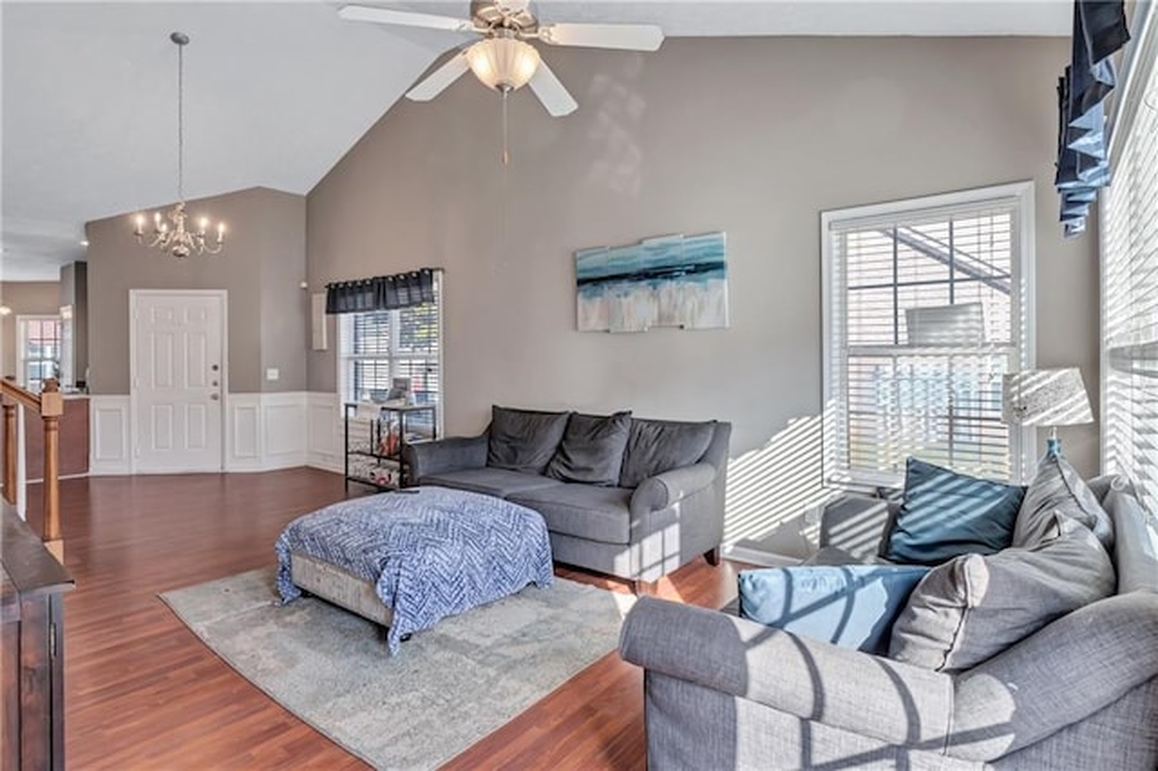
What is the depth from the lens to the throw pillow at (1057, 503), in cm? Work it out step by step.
Edge pixels: (1013, 532), (1113, 533)
True size across the line of sight ~ 30.5 cm
Size in pixels = sqrt((1113 - 1013)**2 + (533 - 532)**2) = 100 px
Focal length ~ 640 px
Distance = focal length * true size / size in pixels = 640 * 30.5 / 100 = 195.2 cm
